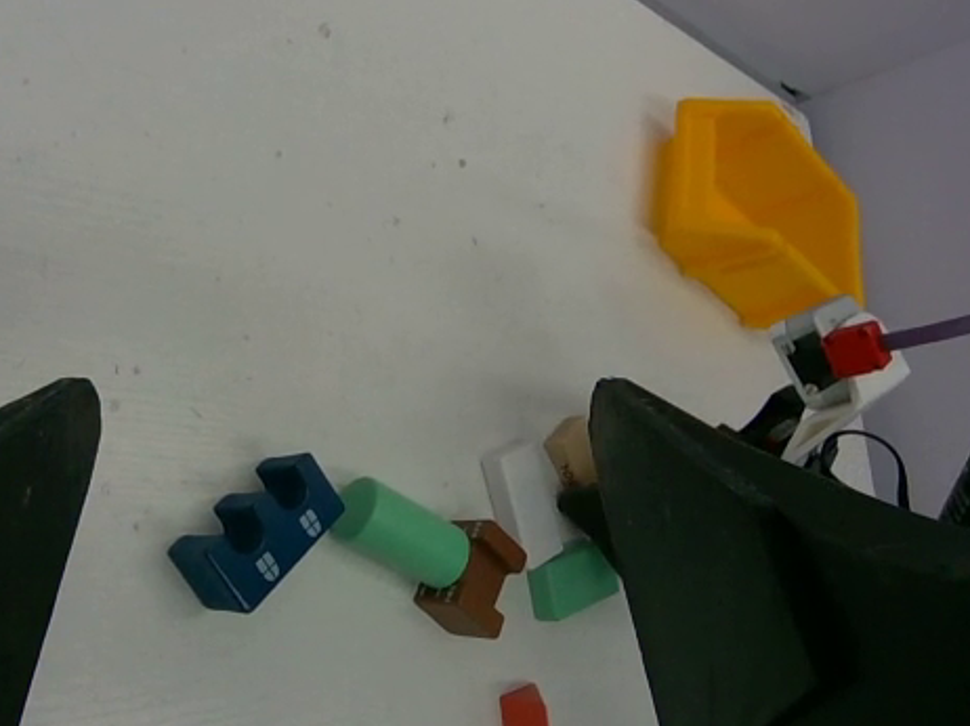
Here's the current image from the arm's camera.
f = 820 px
Sorting items by how far they are from the camera, closest first, does the blue block located at x=234, y=567 come after the white block located at x=519, y=473? -> No
If this photo were turned upside down, would the blue block located at x=234, y=567 show up to the left or right of the brown block located at x=462, y=607? -> Right
For someone facing the camera, would it be right to tell them the blue block located at x=234, y=567 is on their right compared to the green cylinder located at x=383, y=523? -> Yes
From the camera's perspective, should a hand pushing the white block located at x=519, y=473 sideways away from the gripper start on its right or left side? -> Left
